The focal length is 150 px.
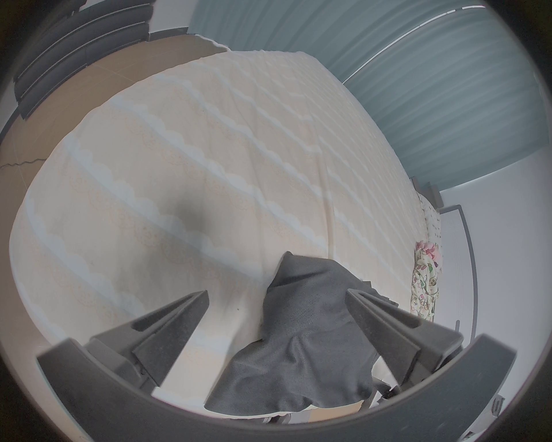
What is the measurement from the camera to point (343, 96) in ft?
1.90

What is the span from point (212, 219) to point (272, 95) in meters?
0.28

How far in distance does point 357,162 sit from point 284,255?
1.137ft

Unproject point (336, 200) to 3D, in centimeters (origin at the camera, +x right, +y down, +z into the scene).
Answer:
(11.0, -3.6, 25.2)

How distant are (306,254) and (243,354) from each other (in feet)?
0.43

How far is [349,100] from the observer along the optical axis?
24.36 inches

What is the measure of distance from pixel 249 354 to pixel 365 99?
1676 millimetres

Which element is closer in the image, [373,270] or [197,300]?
[197,300]

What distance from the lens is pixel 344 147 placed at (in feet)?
1.12

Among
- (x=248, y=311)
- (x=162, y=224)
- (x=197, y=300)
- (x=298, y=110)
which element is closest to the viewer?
(x=197, y=300)

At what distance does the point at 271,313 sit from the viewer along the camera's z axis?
0.454 feet

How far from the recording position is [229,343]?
0.366 feet

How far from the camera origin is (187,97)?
14.4cm

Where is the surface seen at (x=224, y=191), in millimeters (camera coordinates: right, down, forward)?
(-53, -31, 150)

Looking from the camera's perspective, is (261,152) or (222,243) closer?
(222,243)

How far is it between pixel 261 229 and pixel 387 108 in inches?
63.79

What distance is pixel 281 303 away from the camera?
0.14 metres

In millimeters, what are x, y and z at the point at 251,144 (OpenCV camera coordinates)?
(-31, -102, 186)

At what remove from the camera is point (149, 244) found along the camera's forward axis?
10.0 cm

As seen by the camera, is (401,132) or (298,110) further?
(401,132)

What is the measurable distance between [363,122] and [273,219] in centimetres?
78.3

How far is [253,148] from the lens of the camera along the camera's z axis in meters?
0.19

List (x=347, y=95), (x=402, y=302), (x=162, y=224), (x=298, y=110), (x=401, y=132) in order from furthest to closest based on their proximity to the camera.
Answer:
1. (x=401, y=132)
2. (x=347, y=95)
3. (x=402, y=302)
4. (x=298, y=110)
5. (x=162, y=224)
